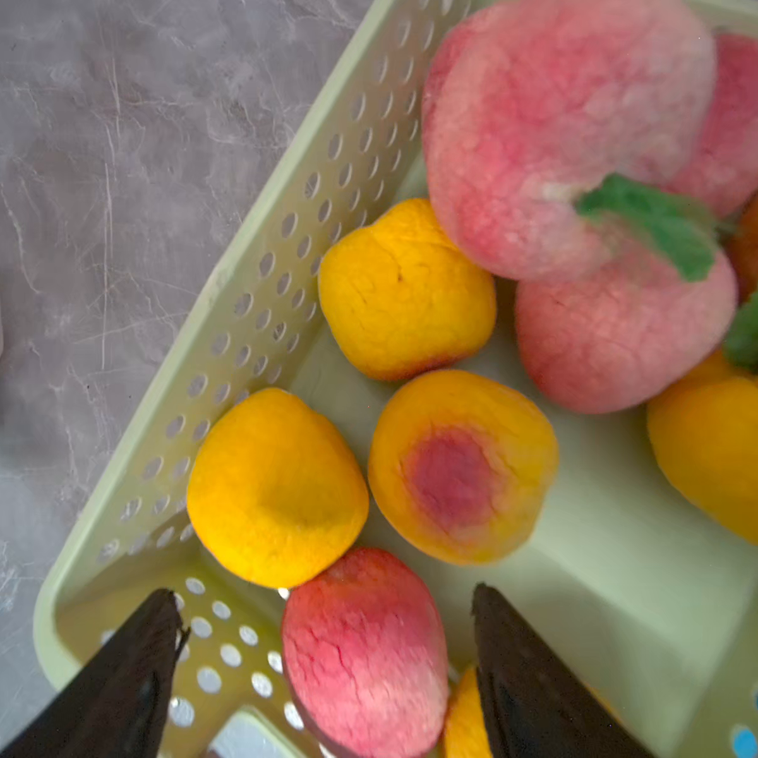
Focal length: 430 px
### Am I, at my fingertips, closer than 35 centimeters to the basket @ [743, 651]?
yes

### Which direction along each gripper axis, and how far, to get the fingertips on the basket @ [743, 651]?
right 14.4 centimeters, down 5.9 centimeters, forward 3.0 centimeters

